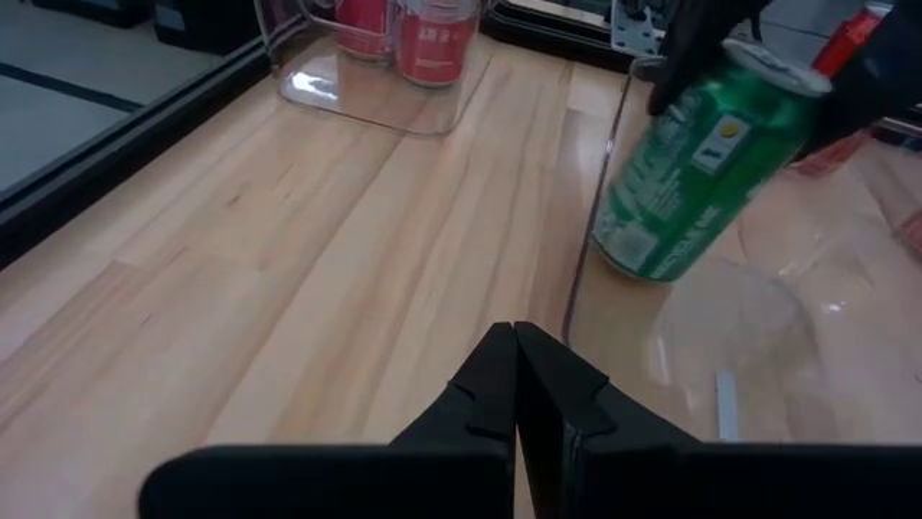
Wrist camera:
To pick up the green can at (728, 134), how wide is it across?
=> Looks like 2 inches.
